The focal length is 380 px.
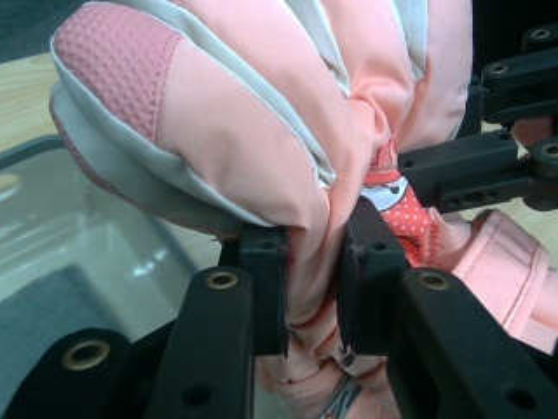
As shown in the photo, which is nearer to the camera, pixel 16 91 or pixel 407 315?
pixel 407 315

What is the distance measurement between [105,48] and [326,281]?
68 millimetres

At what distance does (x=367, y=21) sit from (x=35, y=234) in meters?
0.304

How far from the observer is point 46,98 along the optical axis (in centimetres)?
36.2

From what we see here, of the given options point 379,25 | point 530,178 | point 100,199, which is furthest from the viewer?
point 100,199

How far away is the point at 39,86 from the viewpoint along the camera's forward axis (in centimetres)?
36.6

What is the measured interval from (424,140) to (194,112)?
0.064 metres

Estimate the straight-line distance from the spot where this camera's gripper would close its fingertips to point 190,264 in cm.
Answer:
19.0

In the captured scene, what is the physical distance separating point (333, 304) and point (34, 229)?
284mm

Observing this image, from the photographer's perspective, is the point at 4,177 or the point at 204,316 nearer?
the point at 204,316

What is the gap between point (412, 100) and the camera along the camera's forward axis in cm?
9.1

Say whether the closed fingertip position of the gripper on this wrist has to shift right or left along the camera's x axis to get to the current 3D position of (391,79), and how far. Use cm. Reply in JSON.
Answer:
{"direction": "right", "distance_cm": 1.8}

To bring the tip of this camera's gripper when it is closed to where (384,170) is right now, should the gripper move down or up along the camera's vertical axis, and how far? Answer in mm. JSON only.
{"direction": "up", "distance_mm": 17}

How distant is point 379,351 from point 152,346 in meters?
0.047

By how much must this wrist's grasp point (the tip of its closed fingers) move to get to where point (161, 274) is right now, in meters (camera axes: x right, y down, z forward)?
(-0.102, 0.045, 0.188)

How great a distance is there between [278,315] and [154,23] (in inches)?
2.43

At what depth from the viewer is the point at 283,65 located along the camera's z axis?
72 mm

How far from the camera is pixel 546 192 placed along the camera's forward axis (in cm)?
10.1

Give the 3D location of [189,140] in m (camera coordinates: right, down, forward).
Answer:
(-0.017, -0.013, 0.069)

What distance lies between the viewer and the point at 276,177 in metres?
0.076

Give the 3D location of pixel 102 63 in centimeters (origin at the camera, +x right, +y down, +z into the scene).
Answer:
(-3.1, -2.5, 6.5)

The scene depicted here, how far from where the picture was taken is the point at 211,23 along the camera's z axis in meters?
0.069

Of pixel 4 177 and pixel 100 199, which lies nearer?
pixel 4 177

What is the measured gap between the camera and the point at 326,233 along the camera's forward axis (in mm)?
87

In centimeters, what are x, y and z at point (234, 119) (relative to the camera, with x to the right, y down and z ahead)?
(-0.8, -1.7, 7.1)

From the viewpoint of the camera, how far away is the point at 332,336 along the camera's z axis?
9.8cm

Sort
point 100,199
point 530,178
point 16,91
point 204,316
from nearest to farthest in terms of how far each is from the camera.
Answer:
point 204,316 < point 530,178 < point 100,199 < point 16,91
